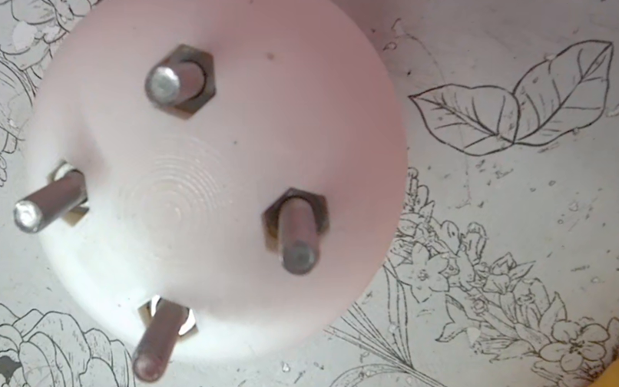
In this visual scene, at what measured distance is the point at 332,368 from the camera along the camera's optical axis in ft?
0.840

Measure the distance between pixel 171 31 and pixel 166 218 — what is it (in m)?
0.040

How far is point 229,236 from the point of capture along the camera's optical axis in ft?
0.388

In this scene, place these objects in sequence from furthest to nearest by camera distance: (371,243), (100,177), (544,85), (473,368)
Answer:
(473,368), (544,85), (371,243), (100,177)

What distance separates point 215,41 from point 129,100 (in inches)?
0.91

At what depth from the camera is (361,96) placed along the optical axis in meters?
0.134

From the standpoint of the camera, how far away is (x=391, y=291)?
0.816ft

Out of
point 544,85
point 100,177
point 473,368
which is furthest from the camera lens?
point 473,368

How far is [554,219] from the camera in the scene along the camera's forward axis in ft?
0.803

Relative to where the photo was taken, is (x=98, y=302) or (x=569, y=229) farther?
(x=569, y=229)

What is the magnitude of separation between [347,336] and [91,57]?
0.177 metres

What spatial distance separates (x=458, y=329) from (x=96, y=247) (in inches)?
7.05

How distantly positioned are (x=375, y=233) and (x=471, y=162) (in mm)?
113

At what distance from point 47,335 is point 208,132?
0.638 ft

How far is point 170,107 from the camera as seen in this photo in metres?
0.110

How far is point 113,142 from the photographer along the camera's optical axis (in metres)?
0.112

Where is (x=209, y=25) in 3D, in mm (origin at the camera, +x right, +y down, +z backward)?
(-23, -36, -118)

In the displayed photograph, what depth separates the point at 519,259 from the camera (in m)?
0.248

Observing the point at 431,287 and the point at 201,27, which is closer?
the point at 201,27

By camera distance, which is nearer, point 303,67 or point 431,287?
point 303,67

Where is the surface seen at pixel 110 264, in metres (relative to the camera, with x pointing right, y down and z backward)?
(-0.047, 0.016, -0.117)

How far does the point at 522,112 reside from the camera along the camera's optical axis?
235 mm

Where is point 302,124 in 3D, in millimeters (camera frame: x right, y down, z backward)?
(-3, -14, -122)
